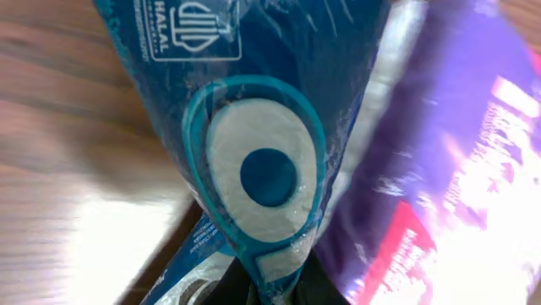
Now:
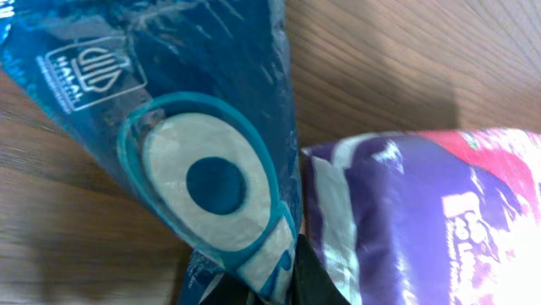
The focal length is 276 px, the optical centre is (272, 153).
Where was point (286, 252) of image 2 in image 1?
moved
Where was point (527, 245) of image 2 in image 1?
out of view
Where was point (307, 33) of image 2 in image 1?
out of view
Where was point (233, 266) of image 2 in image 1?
on the gripper
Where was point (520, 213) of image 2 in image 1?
out of view
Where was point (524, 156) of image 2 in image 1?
out of view
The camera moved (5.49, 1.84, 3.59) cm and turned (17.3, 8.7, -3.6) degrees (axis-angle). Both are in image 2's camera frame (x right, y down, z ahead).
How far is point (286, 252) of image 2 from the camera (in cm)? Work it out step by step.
In image 1: it moved, so can't triangulate
Depth ≈ 6.6 cm
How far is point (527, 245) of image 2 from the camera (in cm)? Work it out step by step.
In image 1: out of view, so can't triangulate
Depth ≈ 10.6 cm
